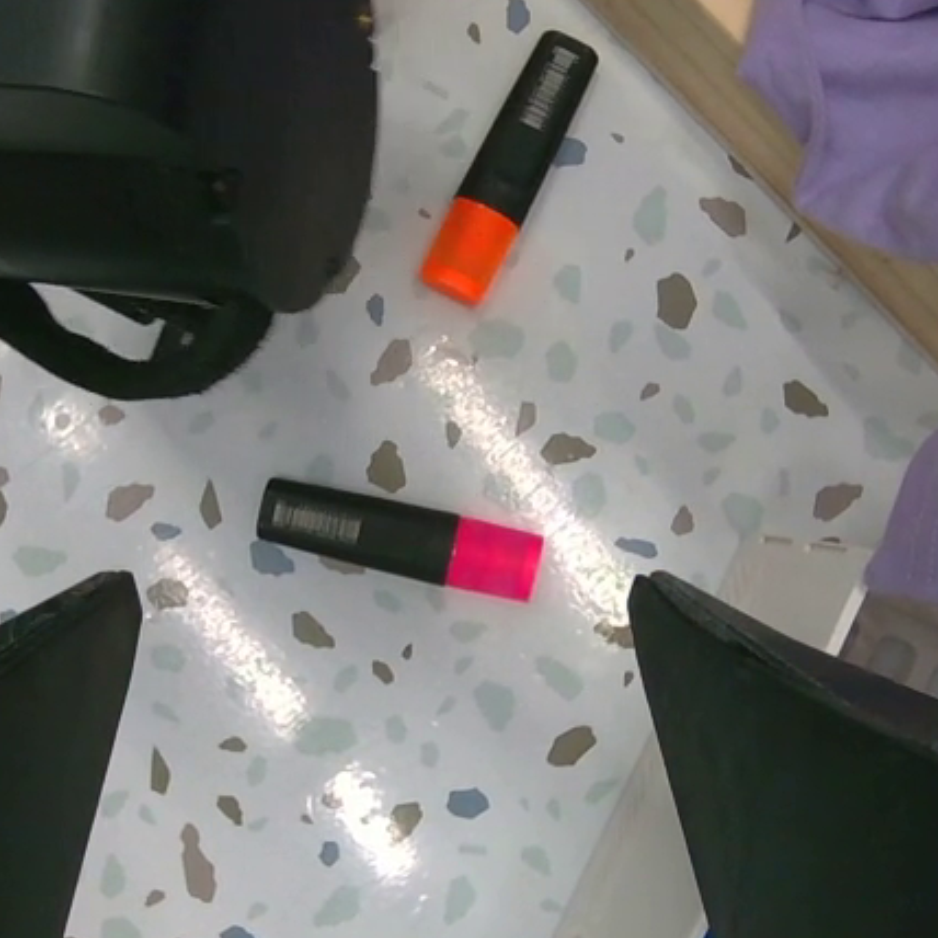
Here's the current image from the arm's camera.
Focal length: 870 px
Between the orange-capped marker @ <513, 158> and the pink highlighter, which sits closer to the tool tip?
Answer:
the pink highlighter
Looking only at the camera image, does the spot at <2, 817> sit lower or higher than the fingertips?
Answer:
lower
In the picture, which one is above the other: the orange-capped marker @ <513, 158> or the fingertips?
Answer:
the orange-capped marker @ <513, 158>
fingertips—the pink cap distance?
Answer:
around 7 inches
